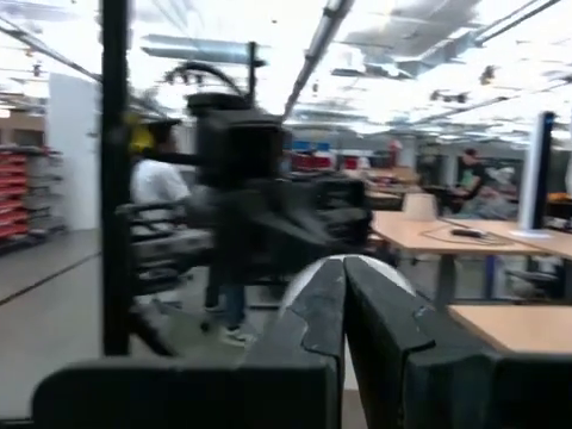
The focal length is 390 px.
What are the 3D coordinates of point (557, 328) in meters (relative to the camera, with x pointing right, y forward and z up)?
(0.723, 0.994, -0.303)

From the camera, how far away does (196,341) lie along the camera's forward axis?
233.4cm

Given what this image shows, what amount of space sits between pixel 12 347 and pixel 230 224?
2599mm

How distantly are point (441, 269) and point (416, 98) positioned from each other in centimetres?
351.0

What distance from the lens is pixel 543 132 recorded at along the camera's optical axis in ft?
8.329

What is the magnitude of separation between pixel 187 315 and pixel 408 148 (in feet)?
11.677

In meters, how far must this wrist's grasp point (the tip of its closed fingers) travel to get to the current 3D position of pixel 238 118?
0.182

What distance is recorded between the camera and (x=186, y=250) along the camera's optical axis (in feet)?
0.803

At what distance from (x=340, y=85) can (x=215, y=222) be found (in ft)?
16.240

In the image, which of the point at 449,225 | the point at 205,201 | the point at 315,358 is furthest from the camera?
the point at 449,225

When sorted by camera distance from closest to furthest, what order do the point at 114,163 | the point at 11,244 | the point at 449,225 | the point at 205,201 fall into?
1. the point at 205,201
2. the point at 114,163
3. the point at 449,225
4. the point at 11,244

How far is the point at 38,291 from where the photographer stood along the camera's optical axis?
3.120m

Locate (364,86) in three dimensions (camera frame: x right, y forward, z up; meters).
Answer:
(1.002, 4.872, 1.641)

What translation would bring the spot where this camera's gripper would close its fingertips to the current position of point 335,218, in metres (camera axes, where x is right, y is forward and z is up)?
(0.023, 0.184, 0.014)

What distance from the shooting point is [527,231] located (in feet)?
8.547

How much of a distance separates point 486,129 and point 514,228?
9.179 ft

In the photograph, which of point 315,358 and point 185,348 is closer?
point 315,358

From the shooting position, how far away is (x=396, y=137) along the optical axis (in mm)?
4967

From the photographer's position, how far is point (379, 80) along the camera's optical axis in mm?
4868

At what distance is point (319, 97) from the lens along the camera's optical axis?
4876 millimetres

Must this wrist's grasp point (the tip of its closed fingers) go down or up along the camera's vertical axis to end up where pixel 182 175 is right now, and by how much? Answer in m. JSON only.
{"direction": "up", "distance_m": 0.045}

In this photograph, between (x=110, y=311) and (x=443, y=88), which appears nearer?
(x=110, y=311)

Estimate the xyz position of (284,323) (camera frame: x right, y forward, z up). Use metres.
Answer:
(0.000, 0.068, -0.019)

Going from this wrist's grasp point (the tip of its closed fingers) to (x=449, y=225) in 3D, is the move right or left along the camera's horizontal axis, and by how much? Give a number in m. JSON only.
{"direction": "right", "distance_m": 1.075}

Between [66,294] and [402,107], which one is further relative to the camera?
[402,107]

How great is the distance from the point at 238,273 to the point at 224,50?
4.371 meters

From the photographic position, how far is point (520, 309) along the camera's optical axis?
1.145 metres
